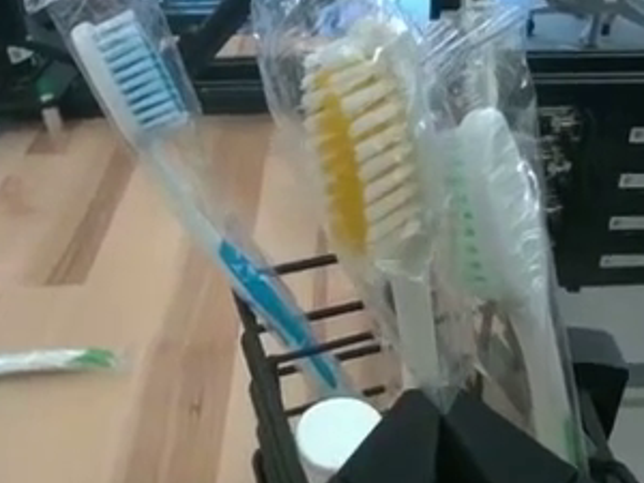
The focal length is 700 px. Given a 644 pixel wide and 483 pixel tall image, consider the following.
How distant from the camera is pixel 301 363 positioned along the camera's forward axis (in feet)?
0.71

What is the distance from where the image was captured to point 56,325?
1.195 ft

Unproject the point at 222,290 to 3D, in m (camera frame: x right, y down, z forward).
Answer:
(-0.053, 0.027, 0.381)

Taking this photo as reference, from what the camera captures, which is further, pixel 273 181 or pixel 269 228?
pixel 273 181

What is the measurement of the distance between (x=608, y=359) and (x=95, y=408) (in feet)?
0.77

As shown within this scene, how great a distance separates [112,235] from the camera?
1.412 feet

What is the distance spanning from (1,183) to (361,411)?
400 millimetres

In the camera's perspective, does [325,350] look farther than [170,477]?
No

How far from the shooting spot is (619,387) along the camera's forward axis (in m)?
0.30

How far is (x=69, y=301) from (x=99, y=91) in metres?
0.23

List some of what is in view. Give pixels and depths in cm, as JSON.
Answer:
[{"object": "blue-bristled brush", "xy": [149, 82], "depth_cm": 17.5}]

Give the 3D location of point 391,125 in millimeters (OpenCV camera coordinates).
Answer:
(11, -17, 107)

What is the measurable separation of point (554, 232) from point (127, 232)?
15.14 inches

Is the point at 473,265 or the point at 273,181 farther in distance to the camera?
the point at 273,181

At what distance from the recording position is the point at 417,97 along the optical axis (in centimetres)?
10.8

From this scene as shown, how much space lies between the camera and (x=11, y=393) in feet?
1.07

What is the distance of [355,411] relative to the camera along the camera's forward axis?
6.66 inches

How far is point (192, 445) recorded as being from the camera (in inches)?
11.58
